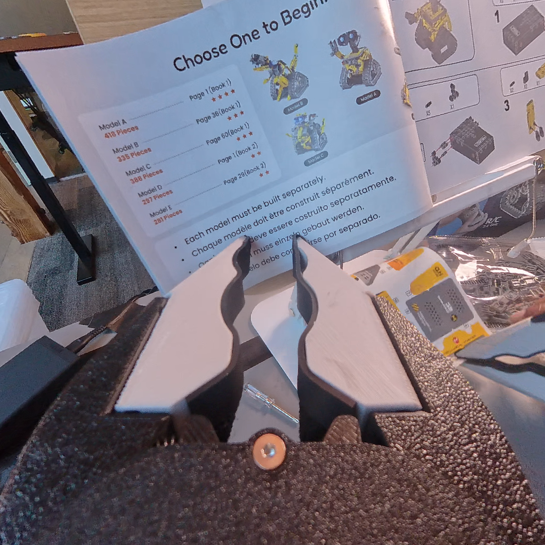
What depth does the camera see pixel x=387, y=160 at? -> It's 14.5 centimetres away.
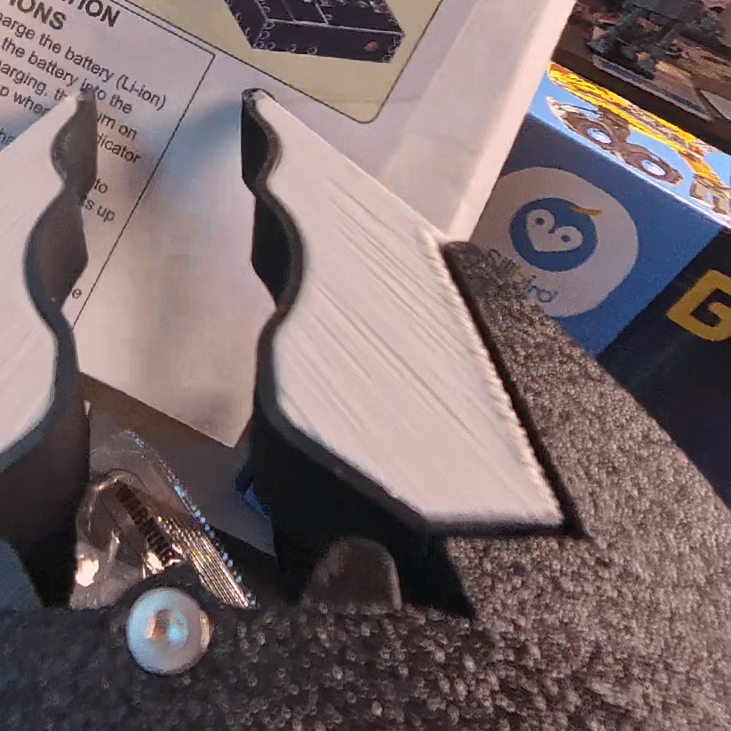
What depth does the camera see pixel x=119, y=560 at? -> It's 28.5 centimetres away.
